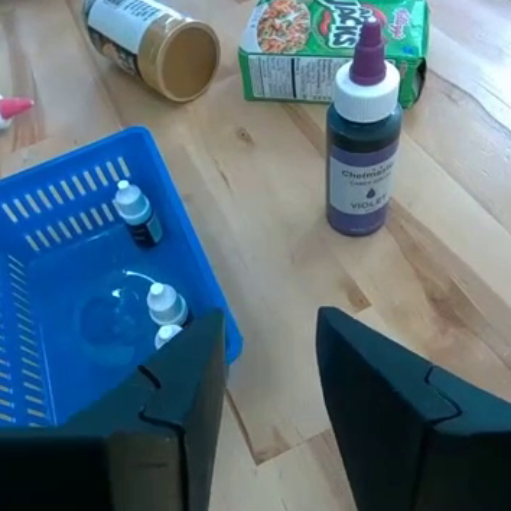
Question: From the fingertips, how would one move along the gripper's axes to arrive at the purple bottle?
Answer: 1.8 inches right / 1.2 inches up / 4.7 inches forward.

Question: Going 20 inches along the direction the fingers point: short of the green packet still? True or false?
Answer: False.

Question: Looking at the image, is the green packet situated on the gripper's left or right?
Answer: Right.

